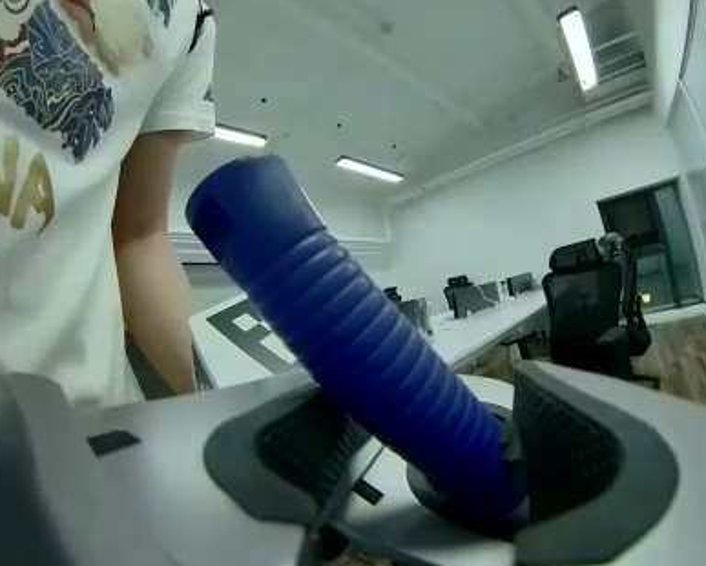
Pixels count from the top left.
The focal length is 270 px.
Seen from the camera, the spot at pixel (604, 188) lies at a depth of 257 centimetres.
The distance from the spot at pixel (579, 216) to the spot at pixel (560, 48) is 237 centimetres.
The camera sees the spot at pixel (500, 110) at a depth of 321 centimetres.
